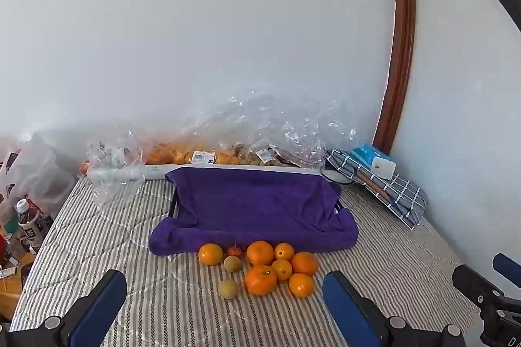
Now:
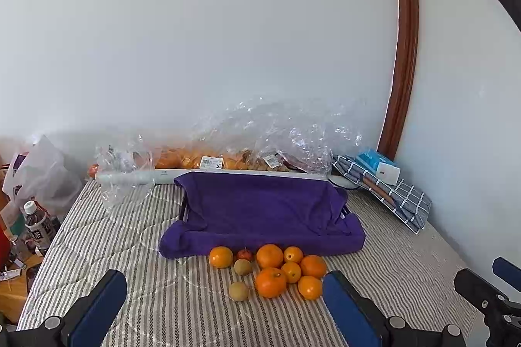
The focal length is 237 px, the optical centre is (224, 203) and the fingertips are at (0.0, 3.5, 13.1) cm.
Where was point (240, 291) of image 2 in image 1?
[229, 288]
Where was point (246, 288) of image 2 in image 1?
[236, 286]
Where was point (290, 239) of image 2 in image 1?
[282, 235]
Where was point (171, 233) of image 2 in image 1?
[161, 230]
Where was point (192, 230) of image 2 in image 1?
[182, 227]
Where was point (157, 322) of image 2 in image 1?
[146, 320]
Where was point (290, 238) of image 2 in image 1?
[283, 235]
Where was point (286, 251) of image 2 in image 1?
[277, 248]
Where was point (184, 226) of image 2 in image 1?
[174, 223]
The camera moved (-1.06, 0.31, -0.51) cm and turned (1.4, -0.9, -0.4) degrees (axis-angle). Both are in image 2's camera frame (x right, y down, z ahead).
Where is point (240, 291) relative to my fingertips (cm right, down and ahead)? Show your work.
Same point in image 1: (229, 288)
Lens distortion: small
Without the rotation = (229, 288) rotated by (-1.4, 0.9, 0.4) degrees = (232, 295)
Parallax in x = 232 - 240 = -8 px, too small to triangulate
Depth ≈ 29.4 cm
Right of the camera ≈ 2.0 cm
Down from the camera ≈ 11.4 cm
Offset = (right, down, depth) - fingertips = (2.0, 11.4, 29.4) - (0.0, 3.5, 13.1) = (2.0, 7.9, 16.3) cm
Between the fingers? no
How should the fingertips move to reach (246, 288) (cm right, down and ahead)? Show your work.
Same point in image 1: (236, 286)
Lens distortion: small
Without the rotation = (236, 286) rotated by (-1.4, 0.9, 0.4) degrees = (239, 293)
Parallax in x = 239 - 246 = -7 px, too small to triangulate
Depth ≈ 29.8 cm
Right of the camera ≈ 2.9 cm
Down from the camera ≈ 11.2 cm
Offset = (right, down, depth) - fingertips = (2.9, 11.2, 29.8) - (0.0, 3.5, 13.1) = (2.9, 7.7, 16.7) cm
Between the fingers? no
